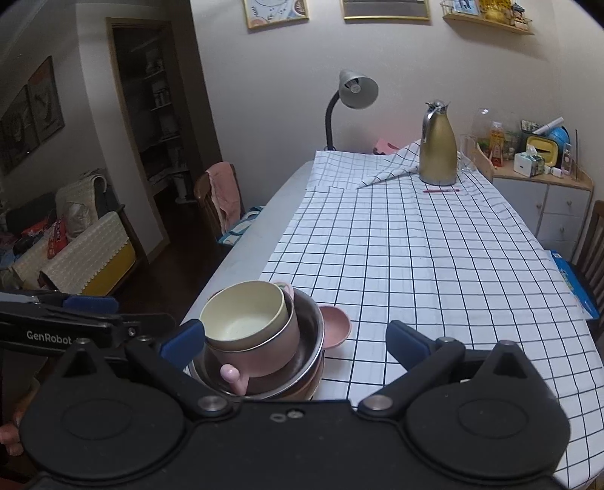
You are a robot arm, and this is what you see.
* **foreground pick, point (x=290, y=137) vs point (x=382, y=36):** Point (x=382, y=36).
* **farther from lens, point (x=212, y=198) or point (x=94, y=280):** Point (x=94, y=280).
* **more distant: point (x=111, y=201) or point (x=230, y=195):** Point (x=111, y=201).
